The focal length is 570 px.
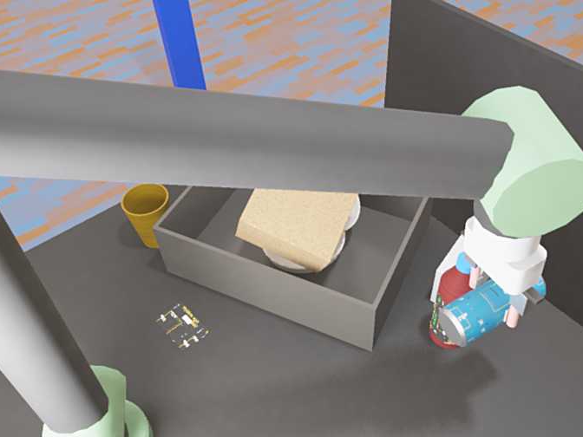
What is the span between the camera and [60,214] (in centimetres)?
221.4

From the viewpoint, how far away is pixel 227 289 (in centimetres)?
99.2

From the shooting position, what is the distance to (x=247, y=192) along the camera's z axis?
46.35 inches

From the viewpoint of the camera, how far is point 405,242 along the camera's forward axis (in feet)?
2.983

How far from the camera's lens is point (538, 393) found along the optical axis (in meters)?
0.848

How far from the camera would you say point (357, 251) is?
3.456 ft

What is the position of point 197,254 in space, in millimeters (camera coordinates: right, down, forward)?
(-156, 60, 956)

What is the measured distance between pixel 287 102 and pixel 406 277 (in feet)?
2.055

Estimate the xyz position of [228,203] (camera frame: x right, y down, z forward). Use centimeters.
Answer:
(-12.7, -3.1, 115.8)

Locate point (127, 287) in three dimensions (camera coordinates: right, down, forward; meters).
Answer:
(-0.294, 0.123, 1.034)

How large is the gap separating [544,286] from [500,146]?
292mm

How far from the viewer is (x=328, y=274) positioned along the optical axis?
1.021 metres

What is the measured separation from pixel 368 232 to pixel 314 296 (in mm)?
251

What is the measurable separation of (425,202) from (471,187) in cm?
47.8

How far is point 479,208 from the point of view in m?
0.568

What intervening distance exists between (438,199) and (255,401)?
93.3 cm

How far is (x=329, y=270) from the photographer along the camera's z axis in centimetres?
102.8

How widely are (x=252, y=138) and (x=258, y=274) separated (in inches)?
19.78
